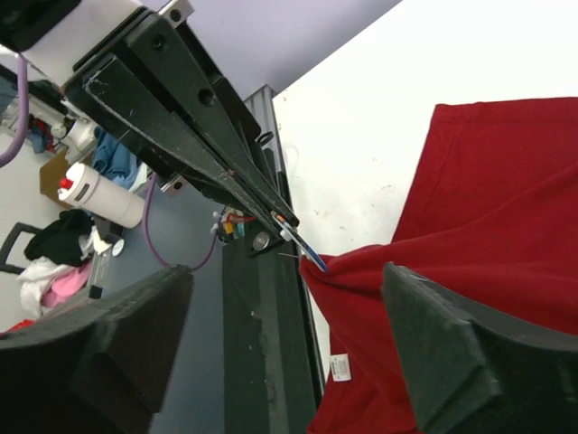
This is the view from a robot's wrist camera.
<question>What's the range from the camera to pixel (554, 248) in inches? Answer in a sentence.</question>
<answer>The depth at pixel (554, 248) is 11.9 inches.</answer>
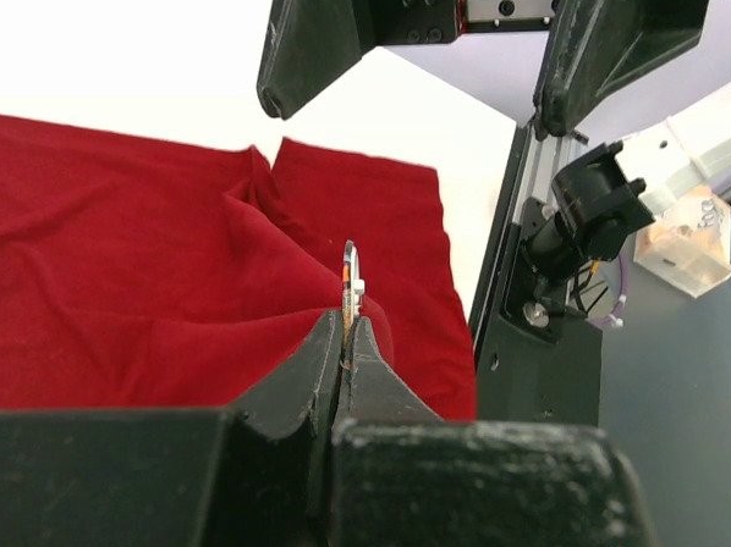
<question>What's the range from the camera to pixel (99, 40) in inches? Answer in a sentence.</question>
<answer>The depth at pixel (99, 40) is 19.9 inches.</answer>
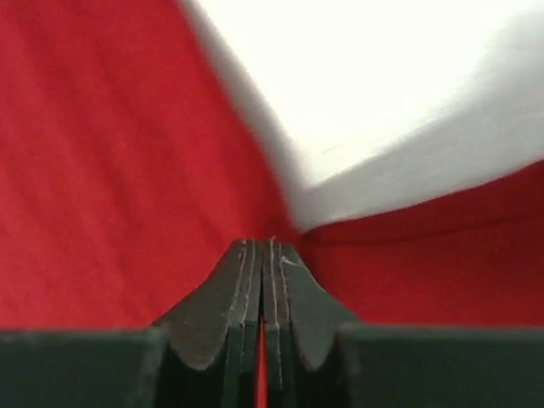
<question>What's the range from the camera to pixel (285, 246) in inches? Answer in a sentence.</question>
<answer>The depth at pixel (285, 246) is 5.1 inches.</answer>
